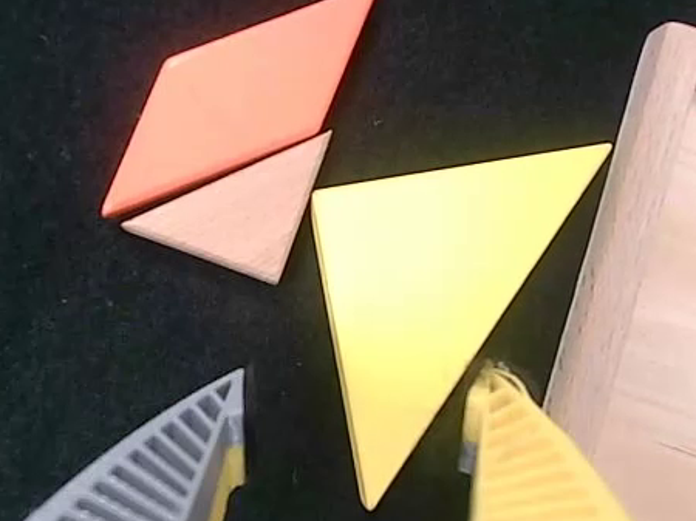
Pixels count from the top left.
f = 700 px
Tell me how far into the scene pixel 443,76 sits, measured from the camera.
16.0 centimetres
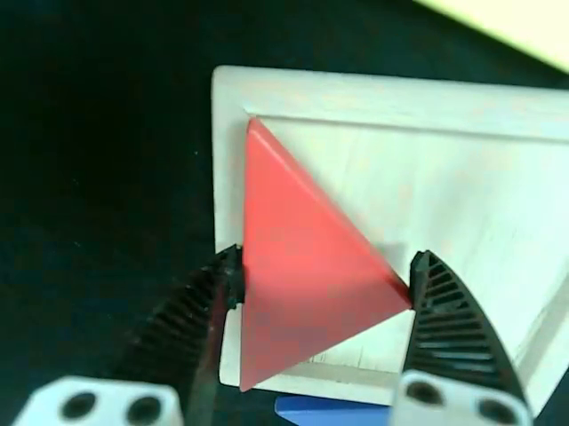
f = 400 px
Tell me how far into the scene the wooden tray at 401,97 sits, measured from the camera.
10.8 centimetres
